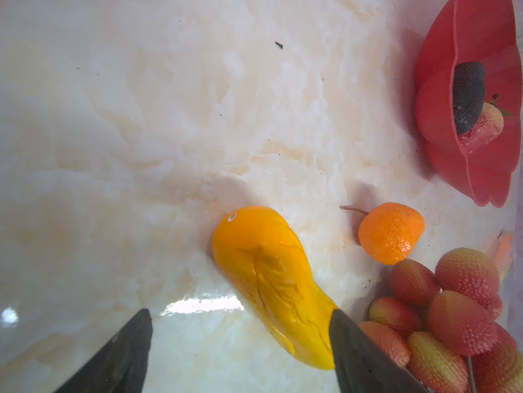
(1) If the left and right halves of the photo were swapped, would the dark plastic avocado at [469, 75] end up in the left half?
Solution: yes
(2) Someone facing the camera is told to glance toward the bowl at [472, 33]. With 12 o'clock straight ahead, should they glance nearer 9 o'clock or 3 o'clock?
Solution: 9 o'clock
